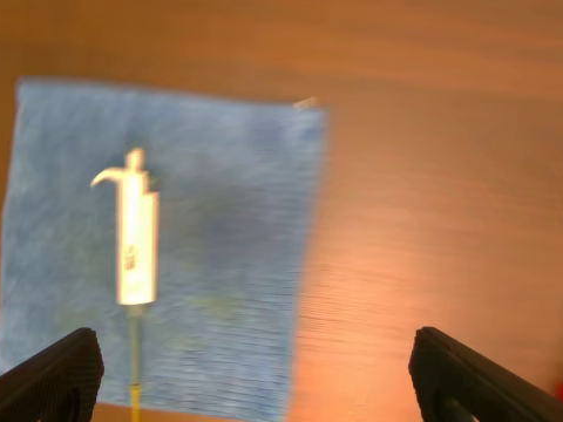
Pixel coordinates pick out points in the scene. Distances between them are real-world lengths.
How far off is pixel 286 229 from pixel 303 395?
16.3cm

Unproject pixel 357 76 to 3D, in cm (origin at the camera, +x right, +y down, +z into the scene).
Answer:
(7.0, -12.6, 36.4)

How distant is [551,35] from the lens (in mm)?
376

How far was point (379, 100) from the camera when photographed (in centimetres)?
36.7

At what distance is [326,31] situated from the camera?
0.360m

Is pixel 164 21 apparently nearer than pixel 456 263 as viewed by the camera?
Yes

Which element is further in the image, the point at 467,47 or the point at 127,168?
the point at 467,47

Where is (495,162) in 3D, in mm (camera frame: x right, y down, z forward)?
(201, -46, 377)

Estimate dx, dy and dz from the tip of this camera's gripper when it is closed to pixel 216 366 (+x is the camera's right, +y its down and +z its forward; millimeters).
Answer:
(-54, 114, 265)

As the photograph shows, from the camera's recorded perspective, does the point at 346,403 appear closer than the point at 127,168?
No

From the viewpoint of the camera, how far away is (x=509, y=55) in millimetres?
374

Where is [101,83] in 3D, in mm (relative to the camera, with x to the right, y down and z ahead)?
(-170, -121, 345)

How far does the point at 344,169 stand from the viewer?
366mm

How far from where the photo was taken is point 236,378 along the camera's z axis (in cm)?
36.3

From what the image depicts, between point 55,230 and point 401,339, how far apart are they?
348mm

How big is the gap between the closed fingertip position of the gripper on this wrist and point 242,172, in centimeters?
27.1

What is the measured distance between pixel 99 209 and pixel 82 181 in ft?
0.101

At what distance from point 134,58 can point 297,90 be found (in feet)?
0.515

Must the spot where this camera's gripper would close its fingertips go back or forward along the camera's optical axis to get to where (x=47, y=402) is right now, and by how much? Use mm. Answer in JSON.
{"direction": "back", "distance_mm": 22}

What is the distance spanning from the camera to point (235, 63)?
35.5 centimetres

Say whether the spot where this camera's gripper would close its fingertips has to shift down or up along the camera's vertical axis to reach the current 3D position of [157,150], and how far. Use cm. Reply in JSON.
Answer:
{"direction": "up", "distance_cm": 9.3}

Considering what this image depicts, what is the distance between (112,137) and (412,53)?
29.3 cm

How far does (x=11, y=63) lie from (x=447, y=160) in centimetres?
42.4

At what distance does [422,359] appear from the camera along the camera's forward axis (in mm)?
89

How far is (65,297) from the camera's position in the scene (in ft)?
1.138
